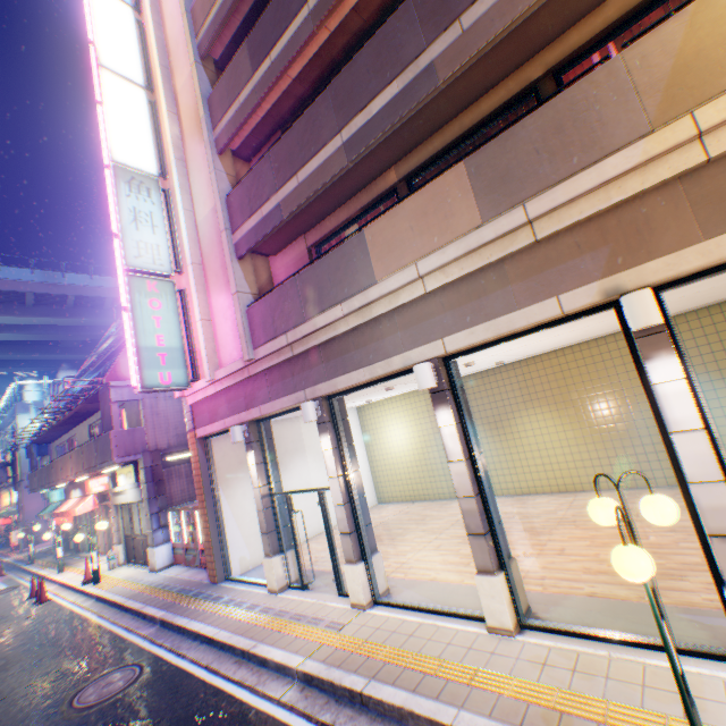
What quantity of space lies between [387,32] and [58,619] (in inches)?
694

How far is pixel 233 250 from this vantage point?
30.6ft

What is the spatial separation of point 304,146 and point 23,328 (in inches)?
2082

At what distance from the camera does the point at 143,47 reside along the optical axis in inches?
514

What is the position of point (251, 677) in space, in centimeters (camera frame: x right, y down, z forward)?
(-187, 527, 608)

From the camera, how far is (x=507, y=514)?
10609 mm

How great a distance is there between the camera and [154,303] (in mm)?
10500

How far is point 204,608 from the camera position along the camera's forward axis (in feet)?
29.2

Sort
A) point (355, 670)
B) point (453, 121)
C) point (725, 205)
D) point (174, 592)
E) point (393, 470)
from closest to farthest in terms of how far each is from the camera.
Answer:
point (725, 205)
point (355, 670)
point (453, 121)
point (174, 592)
point (393, 470)

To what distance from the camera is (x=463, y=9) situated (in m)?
5.39

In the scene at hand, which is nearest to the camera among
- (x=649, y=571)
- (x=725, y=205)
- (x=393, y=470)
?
(x=649, y=571)

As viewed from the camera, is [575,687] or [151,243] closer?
[575,687]

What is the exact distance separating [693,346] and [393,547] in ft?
31.6

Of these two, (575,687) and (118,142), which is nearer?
(575,687)

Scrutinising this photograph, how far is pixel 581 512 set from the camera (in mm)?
9438

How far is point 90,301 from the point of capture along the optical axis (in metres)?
42.5

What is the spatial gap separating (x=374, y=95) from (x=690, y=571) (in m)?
9.56

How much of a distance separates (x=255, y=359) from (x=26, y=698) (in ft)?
26.2

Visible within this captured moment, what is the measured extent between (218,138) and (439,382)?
29.7 ft

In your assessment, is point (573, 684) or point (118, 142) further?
point (118, 142)

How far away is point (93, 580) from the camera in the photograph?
14195mm

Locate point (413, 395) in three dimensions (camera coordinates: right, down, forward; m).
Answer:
(2.08, 1.33, 14.95)

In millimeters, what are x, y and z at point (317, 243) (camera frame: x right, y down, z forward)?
(-1202, -3132, 9500)
